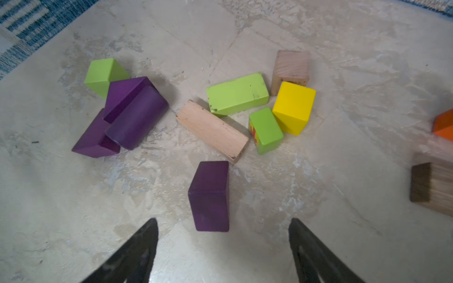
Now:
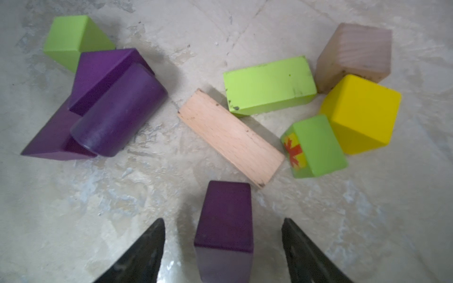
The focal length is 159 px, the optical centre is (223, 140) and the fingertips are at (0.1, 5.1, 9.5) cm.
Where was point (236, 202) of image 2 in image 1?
[217, 170]
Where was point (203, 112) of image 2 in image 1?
[193, 114]
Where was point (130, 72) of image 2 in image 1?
[143, 92]
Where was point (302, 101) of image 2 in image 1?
[261, 102]
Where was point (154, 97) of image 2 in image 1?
[159, 108]
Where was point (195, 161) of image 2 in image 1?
[189, 149]
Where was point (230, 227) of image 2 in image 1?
[211, 183]
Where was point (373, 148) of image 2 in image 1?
[305, 127]
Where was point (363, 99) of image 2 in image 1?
[291, 96]
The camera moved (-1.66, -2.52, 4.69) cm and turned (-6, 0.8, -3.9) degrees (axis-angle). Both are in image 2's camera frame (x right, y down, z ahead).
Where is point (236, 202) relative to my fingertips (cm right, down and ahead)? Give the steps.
Same point in image 1: (217, 170)
Lens distortion: small
With the camera's turn undone = (217, 170) rotated by (6, -0.8, 3.9) degrees = (213, 153)
Parallax in y = 153 − 202 = -49 px
Pixels from centre = 153 − 140 = 13 px
Depth = (focal length × move down − pixels from centre × move ahead) / parallax = (159 × (-2.52) − 13 × 4.69) / (-49) = (-400.68 − 60.97) / (-49) = -461.65 / (-49) = 9.4 cm
Right of the camera ≈ 0.8 cm
Down from the camera ≈ 3.4 cm
From the fingertips = (right, down, depth) − fingertips = (0.8, 3.4, 9.4) − (0.1, 5.1, 9.5) = (0.7, -1.7, -0.1) cm
Between the fingers? maybe
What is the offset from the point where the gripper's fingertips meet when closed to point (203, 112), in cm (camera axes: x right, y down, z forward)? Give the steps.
Same point in image 1: (193, 114)
Lens distortion: small
With the camera's turn undone = (193, 114) rotated by (6, -0.8, 3.9) degrees = (192, 94)
Parallax in y = 94 − 112 = -18 px
Pixels from centre = 94 − 140 = -46 px
Depth = (focal length × move down − pixels from centre × move ahead) / parallax = (159 × (-2.52) − (-46) × 4.69) / (-18) = (-400.68 − (-215.74)) / (-18) = -184.94 / (-18) = 10.3 cm
Right of the camera = (x − centre x) × depth / focal length = (203 − 223) × 10.3 / 159 = -1.3 cm
Down from the camera = (y − centre y) × depth / focal length = (112 − 140) × 10.3 / 159 = -1.8 cm
From the fingertips = (right, down, depth) − fingertips = (-1.3, -1.8, 10.3) − (0.1, 5.1, 9.5) = (-1.4, -6.9, 0.8) cm
Between the fingers? no
